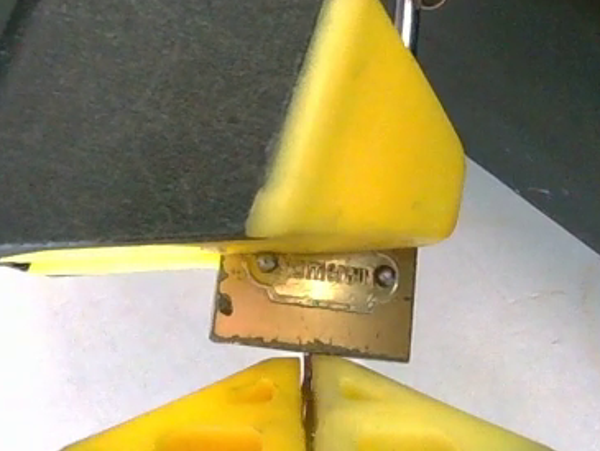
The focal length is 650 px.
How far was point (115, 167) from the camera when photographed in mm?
69

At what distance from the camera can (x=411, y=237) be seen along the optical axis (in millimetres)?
92

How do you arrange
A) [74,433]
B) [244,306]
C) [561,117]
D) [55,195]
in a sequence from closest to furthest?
[55,195] → [244,306] → [561,117] → [74,433]

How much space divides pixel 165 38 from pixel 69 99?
0.041 ft

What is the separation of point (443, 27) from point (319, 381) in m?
0.088

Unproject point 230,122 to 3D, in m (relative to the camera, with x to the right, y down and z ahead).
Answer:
(-0.008, -0.012, 0.071)

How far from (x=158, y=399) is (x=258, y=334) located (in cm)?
11.5

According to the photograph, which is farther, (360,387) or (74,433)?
(74,433)

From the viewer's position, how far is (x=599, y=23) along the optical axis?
0.097 meters

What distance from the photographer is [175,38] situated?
0.071 m

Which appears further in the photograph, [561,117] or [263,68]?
[561,117]

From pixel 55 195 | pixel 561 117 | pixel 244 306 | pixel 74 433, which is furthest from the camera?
pixel 74 433

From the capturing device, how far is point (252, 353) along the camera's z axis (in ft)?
0.631

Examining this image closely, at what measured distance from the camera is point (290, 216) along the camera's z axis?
0.073m

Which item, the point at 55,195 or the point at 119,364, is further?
the point at 119,364

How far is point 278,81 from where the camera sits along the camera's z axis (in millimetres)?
73

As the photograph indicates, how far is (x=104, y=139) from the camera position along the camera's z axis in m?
0.069

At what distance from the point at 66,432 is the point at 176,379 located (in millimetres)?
39

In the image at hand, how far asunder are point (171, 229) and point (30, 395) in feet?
0.558

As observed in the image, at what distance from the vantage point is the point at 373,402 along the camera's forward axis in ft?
0.262

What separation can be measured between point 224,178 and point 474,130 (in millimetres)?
111

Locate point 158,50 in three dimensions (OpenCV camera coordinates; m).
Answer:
(-0.016, -0.020, 0.070)

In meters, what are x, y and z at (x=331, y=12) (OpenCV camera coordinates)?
(0.004, -0.025, 0.075)
